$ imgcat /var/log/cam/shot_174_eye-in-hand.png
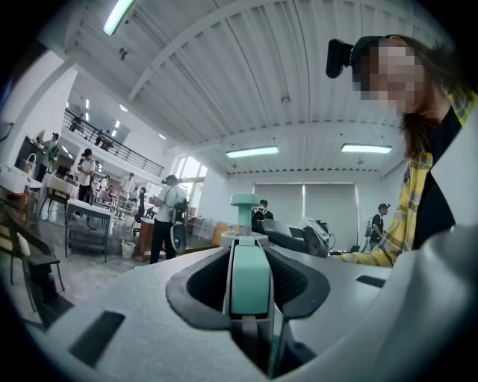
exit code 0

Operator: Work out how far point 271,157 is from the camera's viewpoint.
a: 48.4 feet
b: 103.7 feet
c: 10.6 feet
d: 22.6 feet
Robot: c: 10.6 feet
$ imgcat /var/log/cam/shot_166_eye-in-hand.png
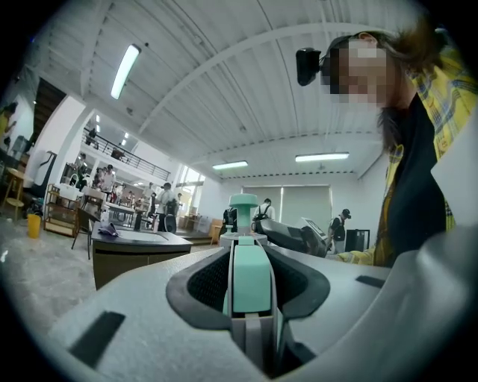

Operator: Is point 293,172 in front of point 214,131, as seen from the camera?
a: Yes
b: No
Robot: b: No
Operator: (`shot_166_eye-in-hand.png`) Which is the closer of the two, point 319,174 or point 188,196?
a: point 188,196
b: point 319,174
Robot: b: point 319,174
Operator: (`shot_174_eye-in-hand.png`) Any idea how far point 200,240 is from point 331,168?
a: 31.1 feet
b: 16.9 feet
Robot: b: 16.9 feet
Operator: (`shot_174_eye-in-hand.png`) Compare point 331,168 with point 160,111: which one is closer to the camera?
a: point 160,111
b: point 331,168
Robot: a: point 160,111
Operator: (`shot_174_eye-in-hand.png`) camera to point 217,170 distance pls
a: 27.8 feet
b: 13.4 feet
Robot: b: 13.4 feet
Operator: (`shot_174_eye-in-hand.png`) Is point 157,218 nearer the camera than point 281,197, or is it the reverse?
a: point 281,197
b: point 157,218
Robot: b: point 157,218
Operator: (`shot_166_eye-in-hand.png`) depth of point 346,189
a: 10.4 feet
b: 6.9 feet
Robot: a: 10.4 feet
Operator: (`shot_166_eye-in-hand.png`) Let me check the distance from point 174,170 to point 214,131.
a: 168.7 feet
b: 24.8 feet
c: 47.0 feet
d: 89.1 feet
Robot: b: 24.8 feet
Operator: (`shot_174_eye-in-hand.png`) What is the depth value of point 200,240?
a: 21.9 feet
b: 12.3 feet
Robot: b: 12.3 feet
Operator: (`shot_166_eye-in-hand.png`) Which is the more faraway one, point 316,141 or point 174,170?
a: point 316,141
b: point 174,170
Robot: b: point 174,170
